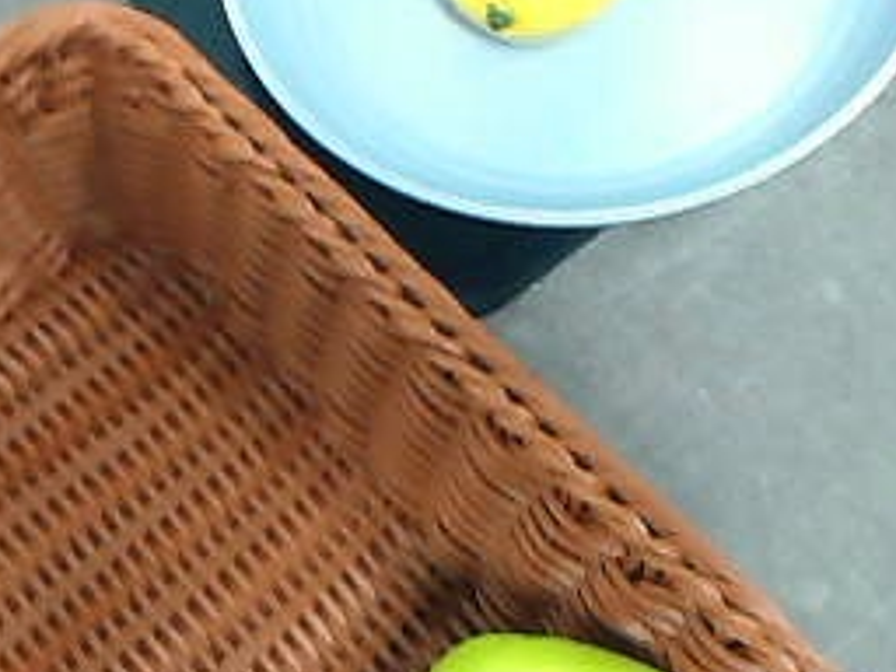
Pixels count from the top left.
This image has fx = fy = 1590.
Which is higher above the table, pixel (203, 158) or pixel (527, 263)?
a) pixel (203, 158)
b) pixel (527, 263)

a

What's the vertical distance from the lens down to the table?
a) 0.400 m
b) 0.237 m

a

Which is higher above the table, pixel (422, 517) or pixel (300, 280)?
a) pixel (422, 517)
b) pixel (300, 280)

b

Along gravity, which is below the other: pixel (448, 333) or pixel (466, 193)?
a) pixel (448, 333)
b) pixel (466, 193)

b

